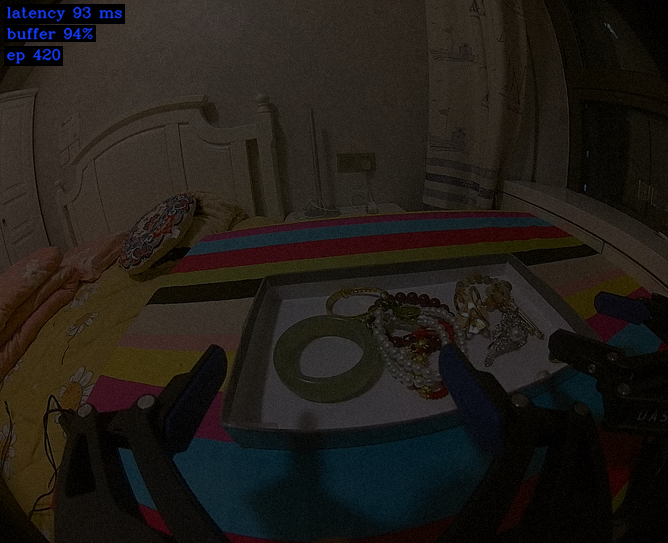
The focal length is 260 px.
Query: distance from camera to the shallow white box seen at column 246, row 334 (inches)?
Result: The estimated depth of the shallow white box seen at column 246, row 334 from the camera is 7.4 inches.
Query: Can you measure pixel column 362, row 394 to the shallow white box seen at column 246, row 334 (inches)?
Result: Measured in 3D, the distance from pixel column 362, row 394 to the shallow white box seen at column 246, row 334 is 3.9 inches.
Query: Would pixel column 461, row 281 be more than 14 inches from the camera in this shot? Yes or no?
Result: No.
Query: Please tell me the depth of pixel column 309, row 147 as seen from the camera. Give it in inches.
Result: Seen from the camera, pixel column 309, row 147 lies at a depth of 41.2 inches.
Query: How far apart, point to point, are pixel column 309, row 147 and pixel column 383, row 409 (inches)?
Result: Measured in 3D, the distance from pixel column 309, row 147 to pixel column 383, row 409 is 44.0 inches.
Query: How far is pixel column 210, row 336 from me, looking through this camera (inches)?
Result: The distance from the camera to pixel column 210, row 336 is 9.1 inches.
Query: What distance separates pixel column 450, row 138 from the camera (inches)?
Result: The distance from the camera to pixel column 450, row 138 is 29.8 inches.
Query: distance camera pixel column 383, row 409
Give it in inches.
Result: Pixel column 383, row 409 lies at roughly 6.0 inches from the camera.
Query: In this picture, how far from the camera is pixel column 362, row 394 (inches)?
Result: In this image, the depth of pixel column 362, row 394 is roughly 6.5 inches.
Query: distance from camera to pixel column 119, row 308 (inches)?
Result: As far as I can tell, pixel column 119, row 308 is 22.3 inches from the camera.
